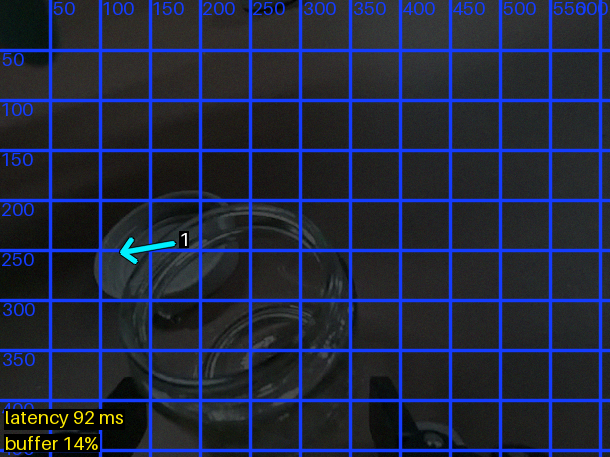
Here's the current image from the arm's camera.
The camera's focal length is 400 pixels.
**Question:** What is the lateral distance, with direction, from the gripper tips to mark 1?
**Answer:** left: 9.1 centimetres

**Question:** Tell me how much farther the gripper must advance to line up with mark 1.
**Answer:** 9.6 centimetres

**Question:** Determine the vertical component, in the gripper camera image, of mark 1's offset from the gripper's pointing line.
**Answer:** up: 3.8 centimetres

